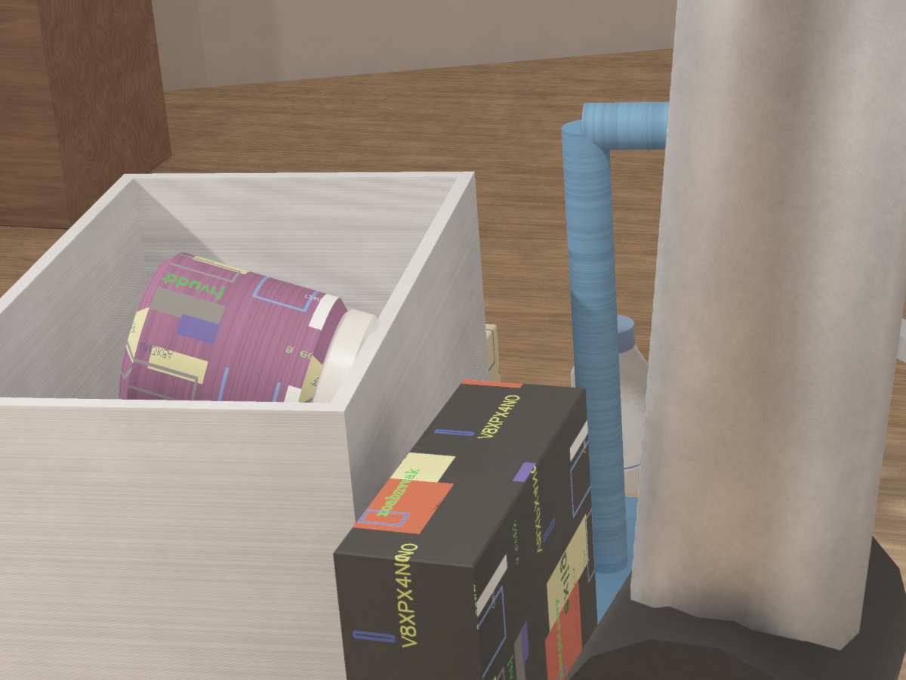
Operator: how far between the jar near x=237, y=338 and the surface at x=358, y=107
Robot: Roughly 3.312 meters.
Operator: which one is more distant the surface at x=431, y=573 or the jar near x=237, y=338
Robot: Farther: the jar near x=237, y=338
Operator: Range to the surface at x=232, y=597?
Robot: It's 0.909 meters away.
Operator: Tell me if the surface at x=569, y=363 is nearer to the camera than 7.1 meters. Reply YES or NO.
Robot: YES
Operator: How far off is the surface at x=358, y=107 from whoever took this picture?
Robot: About 4.197 meters from the camera.
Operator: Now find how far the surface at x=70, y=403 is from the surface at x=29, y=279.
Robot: My estimate is 0.158 meters.
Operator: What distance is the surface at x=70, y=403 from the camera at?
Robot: Depth: 0.888 meters.
